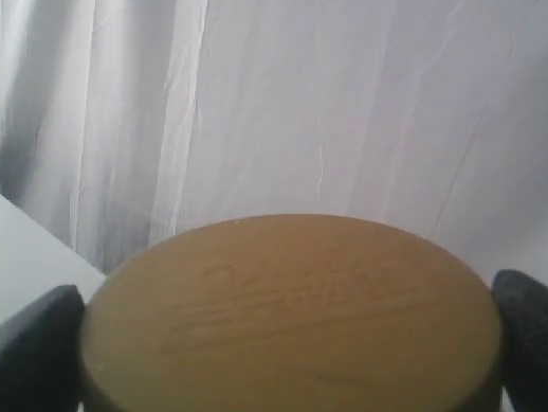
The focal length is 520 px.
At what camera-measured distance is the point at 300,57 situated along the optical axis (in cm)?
62.5

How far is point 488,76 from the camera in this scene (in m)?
0.498

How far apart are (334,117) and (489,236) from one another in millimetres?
215

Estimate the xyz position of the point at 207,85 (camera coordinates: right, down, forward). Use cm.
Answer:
(-9.3, -17.0, 72.9)

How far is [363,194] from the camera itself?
0.609 meters

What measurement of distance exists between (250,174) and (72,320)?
1.987 ft

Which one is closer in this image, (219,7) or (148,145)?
(219,7)

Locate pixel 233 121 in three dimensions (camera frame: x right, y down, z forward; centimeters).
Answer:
(-5.6, -11.7, 71.3)

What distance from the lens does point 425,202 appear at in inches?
22.24

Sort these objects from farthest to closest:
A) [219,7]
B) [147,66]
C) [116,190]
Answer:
[116,190]
[147,66]
[219,7]

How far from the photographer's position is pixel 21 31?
0.987m

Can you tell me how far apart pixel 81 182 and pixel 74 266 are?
0.230m

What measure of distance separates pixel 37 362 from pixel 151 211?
77.1 centimetres

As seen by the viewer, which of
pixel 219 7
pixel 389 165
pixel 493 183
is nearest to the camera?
pixel 493 183

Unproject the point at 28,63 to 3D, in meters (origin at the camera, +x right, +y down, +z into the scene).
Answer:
(-0.470, -0.273, 0.995)

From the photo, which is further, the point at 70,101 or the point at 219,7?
the point at 70,101

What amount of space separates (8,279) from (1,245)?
88 millimetres

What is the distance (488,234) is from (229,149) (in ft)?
1.177

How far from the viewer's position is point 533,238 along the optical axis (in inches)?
19.84

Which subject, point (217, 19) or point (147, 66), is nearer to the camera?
point (217, 19)

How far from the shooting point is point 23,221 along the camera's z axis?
850mm

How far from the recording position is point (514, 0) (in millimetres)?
470

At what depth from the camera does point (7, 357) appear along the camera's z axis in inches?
3.53
